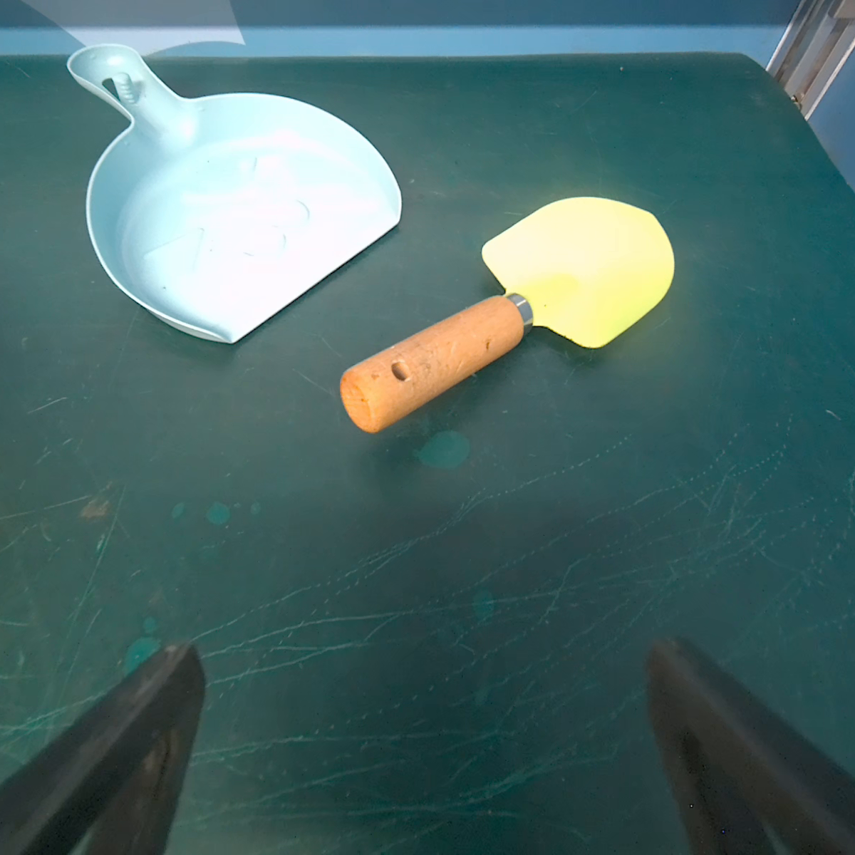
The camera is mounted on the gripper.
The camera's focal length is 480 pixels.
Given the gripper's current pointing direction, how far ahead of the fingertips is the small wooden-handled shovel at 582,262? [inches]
7.4 in
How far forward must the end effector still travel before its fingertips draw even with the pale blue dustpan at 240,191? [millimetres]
223 mm
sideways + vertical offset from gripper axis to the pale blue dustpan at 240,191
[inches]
left 3.8 in, up 2.9 in
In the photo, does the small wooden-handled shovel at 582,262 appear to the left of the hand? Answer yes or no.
no
